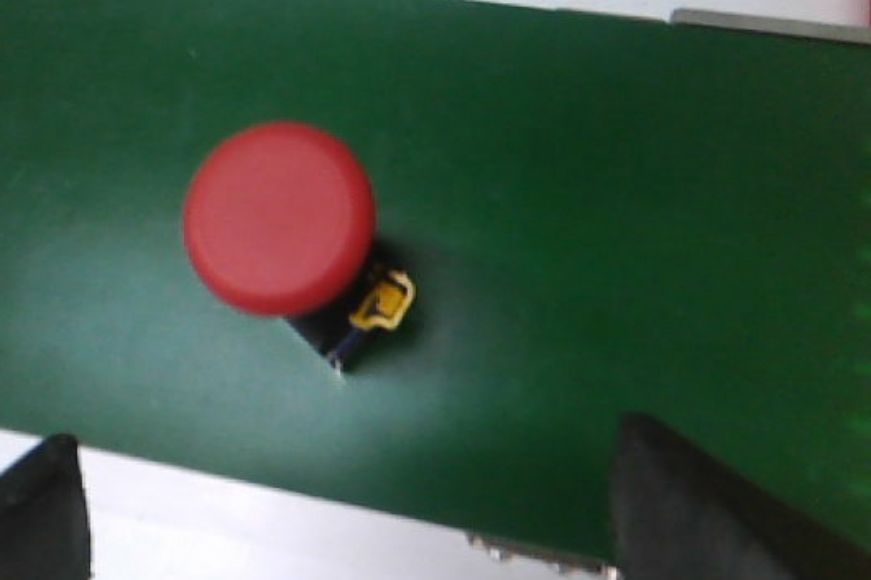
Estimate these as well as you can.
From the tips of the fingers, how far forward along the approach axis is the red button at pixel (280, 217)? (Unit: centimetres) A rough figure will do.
5 cm

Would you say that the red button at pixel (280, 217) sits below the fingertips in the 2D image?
no

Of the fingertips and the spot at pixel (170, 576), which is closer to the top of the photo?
the fingertips

